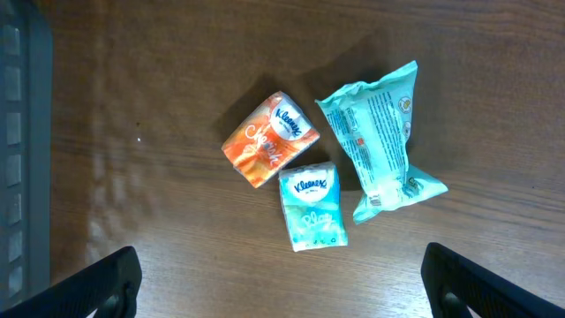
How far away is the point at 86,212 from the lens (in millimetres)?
307

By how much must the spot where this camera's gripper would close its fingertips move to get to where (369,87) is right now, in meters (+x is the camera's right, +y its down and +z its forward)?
(0.066, -0.089, 0.121)

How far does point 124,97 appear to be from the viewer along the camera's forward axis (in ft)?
0.919

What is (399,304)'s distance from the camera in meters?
0.299

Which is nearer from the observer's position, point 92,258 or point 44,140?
point 44,140

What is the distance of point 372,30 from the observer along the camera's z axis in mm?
252

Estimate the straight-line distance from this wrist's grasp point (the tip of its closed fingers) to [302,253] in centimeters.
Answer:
21.2

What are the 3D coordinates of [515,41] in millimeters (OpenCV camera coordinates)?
(199, -102, 244)

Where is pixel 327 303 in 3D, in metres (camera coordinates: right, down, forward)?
(0.047, 0.153, 0.305)

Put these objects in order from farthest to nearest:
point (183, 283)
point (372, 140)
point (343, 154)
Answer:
point (183, 283) → point (343, 154) → point (372, 140)

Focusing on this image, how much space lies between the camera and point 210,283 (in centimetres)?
31.2

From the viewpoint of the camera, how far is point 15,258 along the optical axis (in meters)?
0.273

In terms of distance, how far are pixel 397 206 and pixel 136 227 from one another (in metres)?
0.264

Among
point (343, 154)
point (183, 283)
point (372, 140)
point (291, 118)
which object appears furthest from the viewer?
point (183, 283)

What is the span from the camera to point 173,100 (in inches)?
10.90

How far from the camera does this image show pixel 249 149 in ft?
0.839

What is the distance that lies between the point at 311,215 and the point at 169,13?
0.741 feet

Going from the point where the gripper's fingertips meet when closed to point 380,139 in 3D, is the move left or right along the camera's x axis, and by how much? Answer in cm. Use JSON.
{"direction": "right", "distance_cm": 7.3}

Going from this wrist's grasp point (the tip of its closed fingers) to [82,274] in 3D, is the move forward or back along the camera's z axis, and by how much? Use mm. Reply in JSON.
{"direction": "back", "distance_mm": 23}

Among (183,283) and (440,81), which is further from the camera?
(183,283)

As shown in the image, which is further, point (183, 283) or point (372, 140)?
point (183, 283)

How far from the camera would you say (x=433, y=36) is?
24.9cm

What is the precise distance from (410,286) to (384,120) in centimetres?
18.8

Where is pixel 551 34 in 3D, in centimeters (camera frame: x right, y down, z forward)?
(22.7, -10.6, 24.1)

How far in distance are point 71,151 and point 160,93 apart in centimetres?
11.6

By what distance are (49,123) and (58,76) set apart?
4.8cm

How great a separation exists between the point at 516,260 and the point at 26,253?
1.605 ft
